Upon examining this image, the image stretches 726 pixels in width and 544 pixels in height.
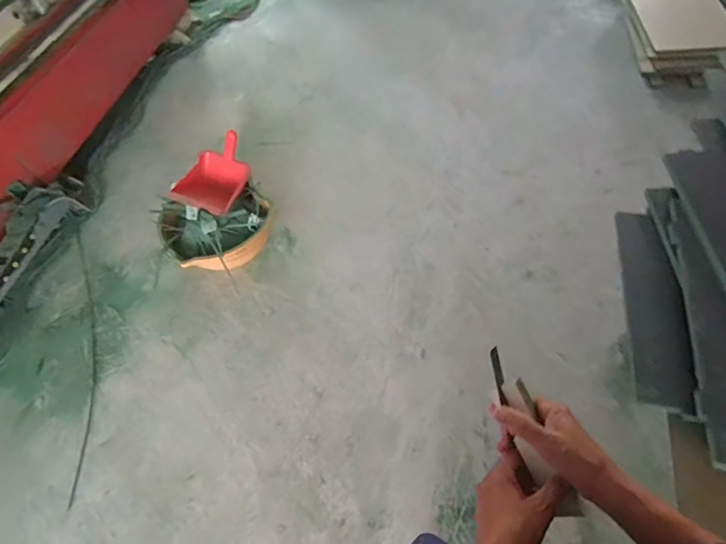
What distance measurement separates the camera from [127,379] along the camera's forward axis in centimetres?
149.6

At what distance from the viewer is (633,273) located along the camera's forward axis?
2.948 ft

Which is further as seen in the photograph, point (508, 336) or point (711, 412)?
point (508, 336)

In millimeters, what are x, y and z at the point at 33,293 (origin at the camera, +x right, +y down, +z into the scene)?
(-1217, 79, 1647)

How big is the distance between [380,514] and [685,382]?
0.821 metres

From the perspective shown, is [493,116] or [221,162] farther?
[493,116]

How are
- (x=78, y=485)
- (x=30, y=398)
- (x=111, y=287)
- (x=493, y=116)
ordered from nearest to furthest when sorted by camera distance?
(x=78, y=485) → (x=30, y=398) → (x=111, y=287) → (x=493, y=116)

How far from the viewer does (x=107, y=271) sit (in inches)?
68.23

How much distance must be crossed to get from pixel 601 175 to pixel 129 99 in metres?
2.164

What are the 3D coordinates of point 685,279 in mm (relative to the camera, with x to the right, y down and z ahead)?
(622, 15, 858)

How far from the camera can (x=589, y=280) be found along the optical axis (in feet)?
5.028

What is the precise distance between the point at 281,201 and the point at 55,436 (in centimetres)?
116.6

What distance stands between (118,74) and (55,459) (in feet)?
5.650

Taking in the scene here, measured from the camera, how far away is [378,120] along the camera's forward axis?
6.880 ft

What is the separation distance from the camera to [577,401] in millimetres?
1246

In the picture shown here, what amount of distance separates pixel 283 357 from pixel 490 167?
114.7 centimetres

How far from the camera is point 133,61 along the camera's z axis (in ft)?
7.244

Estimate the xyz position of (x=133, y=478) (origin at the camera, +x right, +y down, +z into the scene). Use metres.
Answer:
(-0.682, 0.613, 1.322)

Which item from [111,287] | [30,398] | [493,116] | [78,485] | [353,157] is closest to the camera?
[78,485]

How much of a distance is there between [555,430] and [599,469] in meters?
0.048

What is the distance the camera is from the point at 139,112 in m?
2.118

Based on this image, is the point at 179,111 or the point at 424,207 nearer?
the point at 424,207

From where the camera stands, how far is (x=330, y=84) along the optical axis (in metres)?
2.439
